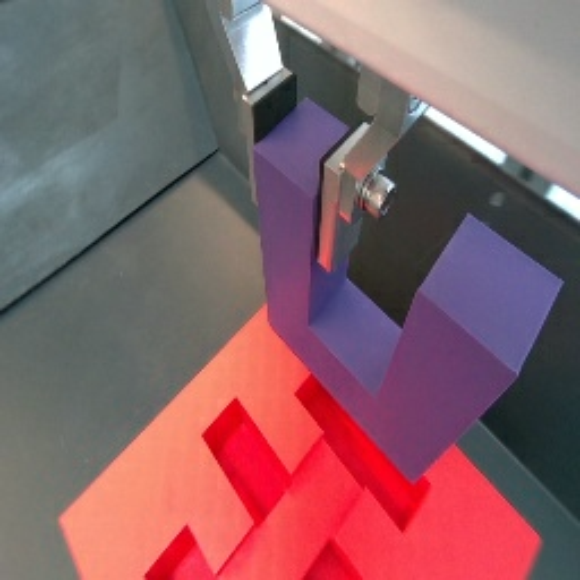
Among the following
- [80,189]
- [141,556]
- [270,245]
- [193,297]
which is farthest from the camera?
[80,189]

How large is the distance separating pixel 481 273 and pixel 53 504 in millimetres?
345

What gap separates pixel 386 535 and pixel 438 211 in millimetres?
190

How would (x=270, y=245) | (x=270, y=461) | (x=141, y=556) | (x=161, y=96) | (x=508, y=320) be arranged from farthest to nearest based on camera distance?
(x=161, y=96), (x=270, y=461), (x=141, y=556), (x=270, y=245), (x=508, y=320)

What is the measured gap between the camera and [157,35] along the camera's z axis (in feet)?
1.457

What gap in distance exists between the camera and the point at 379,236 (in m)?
0.340

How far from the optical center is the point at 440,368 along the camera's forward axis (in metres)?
0.117

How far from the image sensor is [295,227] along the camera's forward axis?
0.139 meters

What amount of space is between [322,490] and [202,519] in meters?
0.085

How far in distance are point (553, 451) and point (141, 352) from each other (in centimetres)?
36.9

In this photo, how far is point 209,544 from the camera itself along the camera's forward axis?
0.232 m

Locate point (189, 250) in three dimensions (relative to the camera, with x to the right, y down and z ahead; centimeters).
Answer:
(-11.0, -3.4, 41.1)

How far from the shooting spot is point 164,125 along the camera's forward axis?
450 mm

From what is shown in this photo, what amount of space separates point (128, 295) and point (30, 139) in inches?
6.64

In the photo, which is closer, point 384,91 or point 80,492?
point 384,91

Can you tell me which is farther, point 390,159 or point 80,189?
point 80,189

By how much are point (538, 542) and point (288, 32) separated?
370 millimetres

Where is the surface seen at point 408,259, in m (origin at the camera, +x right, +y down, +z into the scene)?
(0.115, -0.021, 0.325)

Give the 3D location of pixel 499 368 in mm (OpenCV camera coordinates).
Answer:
(60, 16, 98)

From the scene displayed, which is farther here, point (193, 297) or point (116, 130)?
point (116, 130)

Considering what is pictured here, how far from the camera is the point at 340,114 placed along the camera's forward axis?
336mm

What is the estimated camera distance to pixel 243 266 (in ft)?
1.311

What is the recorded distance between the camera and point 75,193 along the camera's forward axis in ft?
1.332
